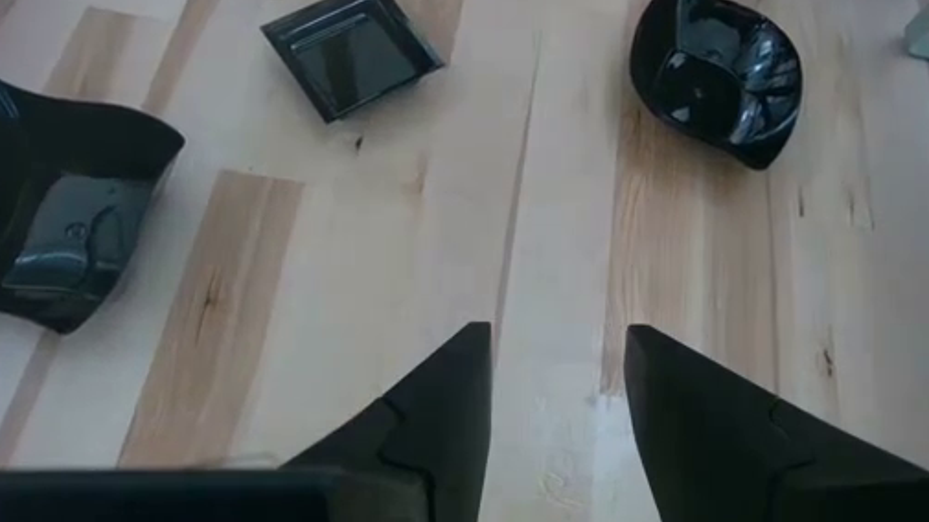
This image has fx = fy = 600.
Want the curled leaf-like black plate @ column 720, row 67 closer to the image centre? Push it from which side, right or left?
Answer:
Right
With x growing to the right, is centre_x minus the larger wavy-edged black plate @ column 26, row 197's x less than zero?
Answer:
No
